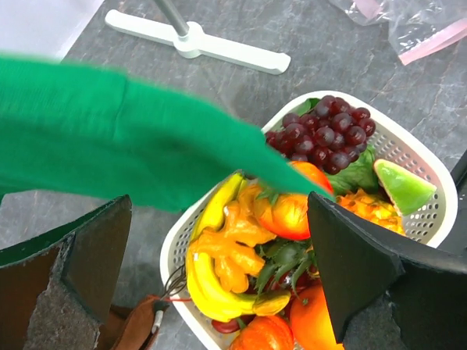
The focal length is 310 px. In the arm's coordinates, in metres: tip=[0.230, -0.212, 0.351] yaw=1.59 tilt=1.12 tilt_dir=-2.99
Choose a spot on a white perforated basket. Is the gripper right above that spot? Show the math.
White perforated basket: pixel (428, 226)
Where the gripper would land: (263, 218)
Error right in the picture ≈ 0.180 m
Error up in the picture ≈ -0.008 m
Picture right, in the arm's axes = (cos(yaw), sin(yaw)) = (cos(1.59), sin(1.59)) = (-0.019, 1.000)
Picture up, in the arm's axes = (-sin(yaw), cos(yaw)) = (-1.000, -0.019)
Move = error right × picture right + error up × picture up = 0.180 × (-0.019, 1.000) + (-0.008) × (-1.000, -0.019) = (0.005, 0.180) m
New position = tip + move = (0.230, -0.212) + (0.005, 0.180) = (0.235, -0.032) m
Length of the move = √(0.005² + 0.180²) = 0.180 m
Lined up (within 0.02 m)? 0.180 ≥ 0.02, so no
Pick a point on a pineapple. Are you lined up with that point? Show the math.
Pineapple: pixel (367, 205)
Where the gripper would land: (263, 218)
Error right in the picture ≈ 0.102 m
Error up in the picture ≈ 0.012 m
Picture right, in the arm's axes = (cos(yaw), sin(yaw)) = (cos(1.59), sin(1.59)) = (-0.019, 1.000)
Picture up, in the arm's axes = (-sin(yaw), cos(yaw)) = (-1.000, -0.019)
Move = error right × picture right + error up × picture up = 0.102 × (-0.019, 1.000) + 0.012 × (-1.000, -0.019) = (-0.014, 0.102) m
New position = tip + move = (0.230, -0.212) + (-0.014, 0.102) = (0.216, -0.110) m
Length of the move = √((-0.014)² + 0.102²) = 0.103 m
Lined up (within 0.02 m)? 0.103 ≥ 0.02, so no
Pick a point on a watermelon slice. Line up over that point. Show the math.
Watermelon slice: pixel (408, 191)
Where the gripper would land: (263, 218)
Error right in the picture ≈ 0.142 m
Error up in the picture ≈ 0.025 m
Picture right, in the arm's axes = (cos(yaw), sin(yaw)) = (cos(1.59), sin(1.59)) = (-0.019, 1.000)
Picture up, in the arm's axes = (-sin(yaw), cos(yaw)) = (-1.000, -0.019)
Move = error right × picture right + error up × picture up = 0.142 × (-0.019, 1.000) + 0.025 × (-1.000, -0.019) = (-0.028, 0.142) m
New position = tip + move = (0.230, -0.212) + (-0.028, 0.142) = (0.202, -0.070) m
Length of the move = √((-0.028)² + 0.142²) = 0.145 m
Lined up already (within 0.02 m)? 0.145 ≥ 0.02, so no
